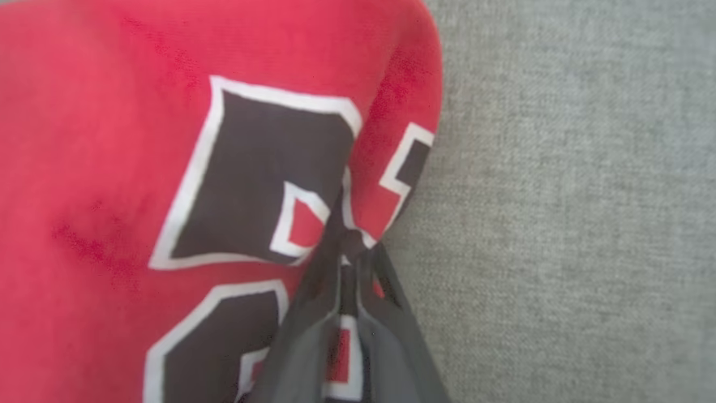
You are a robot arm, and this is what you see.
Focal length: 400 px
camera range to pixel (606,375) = 9.0 centimeters
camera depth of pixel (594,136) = 9.7 centimeters
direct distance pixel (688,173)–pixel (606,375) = 5.2 centimeters
